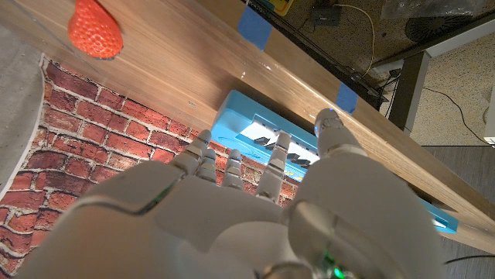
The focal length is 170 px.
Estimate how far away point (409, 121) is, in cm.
99.2
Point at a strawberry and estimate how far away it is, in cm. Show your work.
Pixel: (95, 31)
Edges: (76, 47), (110, 14)
Size in pixels = √((110 - 76)² + (47 - 14)²) = 47 px
True size ≈ 4.1 cm
Depth = focal length · true size / size in pixels = 170 · 4.1 / 47 = 14.8 cm
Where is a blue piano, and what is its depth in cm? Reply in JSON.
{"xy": [255, 123], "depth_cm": 18.5}
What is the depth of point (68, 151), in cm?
66.8
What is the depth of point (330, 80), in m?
0.148
